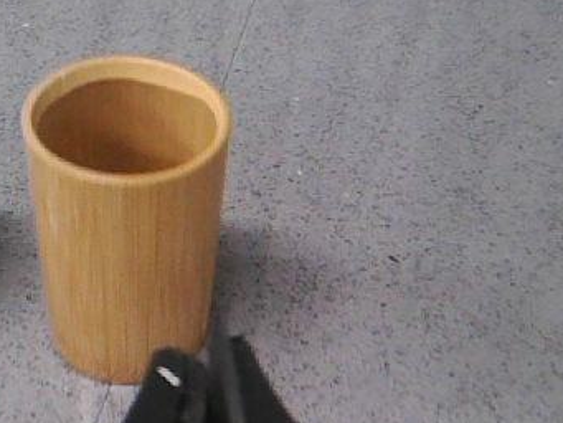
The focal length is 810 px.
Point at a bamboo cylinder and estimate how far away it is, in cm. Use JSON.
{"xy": [124, 131], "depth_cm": 35.9}
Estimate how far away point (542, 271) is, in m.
0.435
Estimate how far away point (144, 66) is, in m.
0.342
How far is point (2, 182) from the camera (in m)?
0.473
